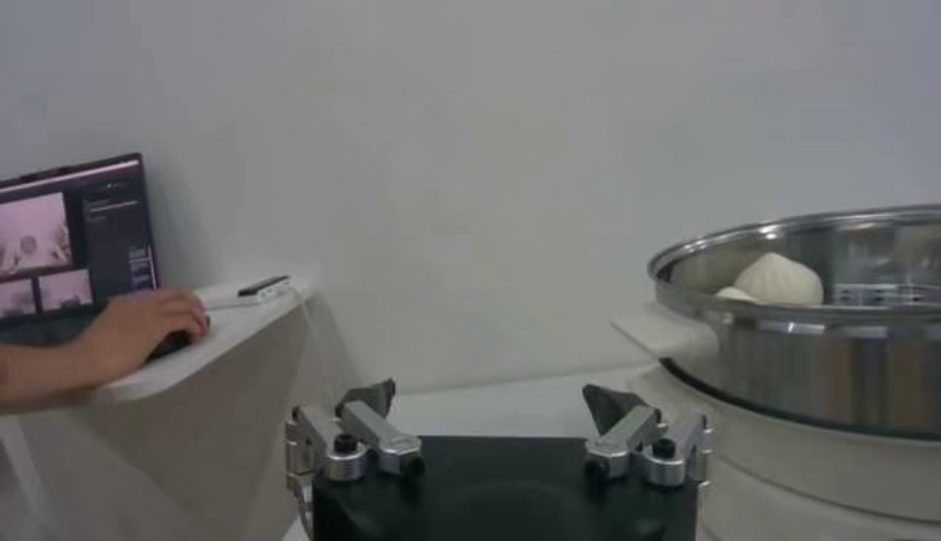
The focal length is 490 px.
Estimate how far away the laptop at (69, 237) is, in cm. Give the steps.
Physical size ~ 24.1 cm
Edge pixels: (59, 168), (82, 321)
Apparent size = sqrt((82 - 59)**2 + (321 - 168)**2) = 155 px
Depth = focal length * physical size / apparent size = 490 * 24.1 / 155 = 76.2 cm
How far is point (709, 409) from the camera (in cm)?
34.9
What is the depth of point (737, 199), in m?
0.660
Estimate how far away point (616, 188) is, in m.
0.677
